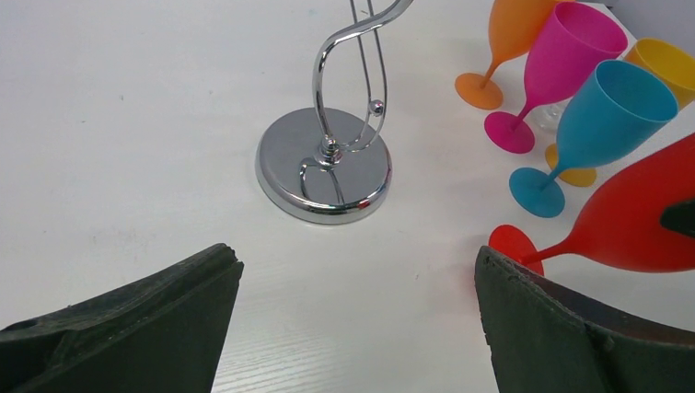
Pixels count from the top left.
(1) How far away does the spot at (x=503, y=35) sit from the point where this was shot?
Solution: ~468 millimeters
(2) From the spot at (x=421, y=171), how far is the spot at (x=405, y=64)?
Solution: ~190 millimeters
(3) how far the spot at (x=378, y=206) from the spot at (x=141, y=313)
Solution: ~347 millimeters
